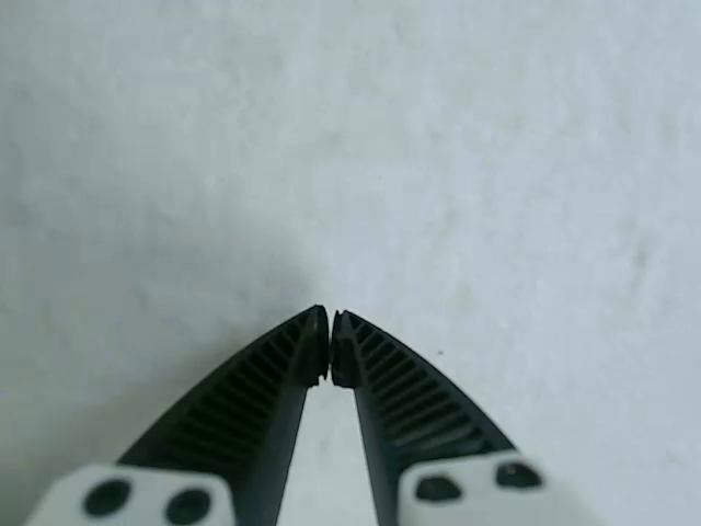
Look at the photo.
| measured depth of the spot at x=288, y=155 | 0.147 meters |
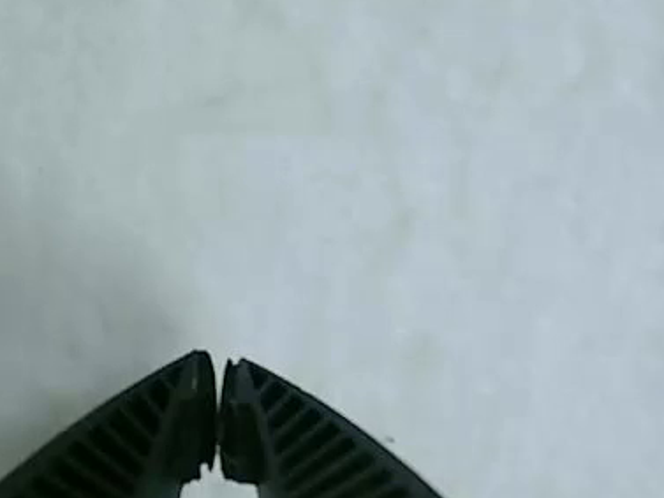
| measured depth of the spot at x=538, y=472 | 0.178 meters |
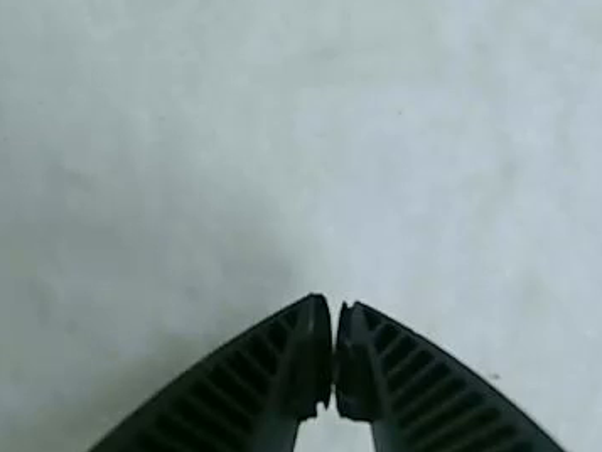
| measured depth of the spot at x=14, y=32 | 0.143 meters |
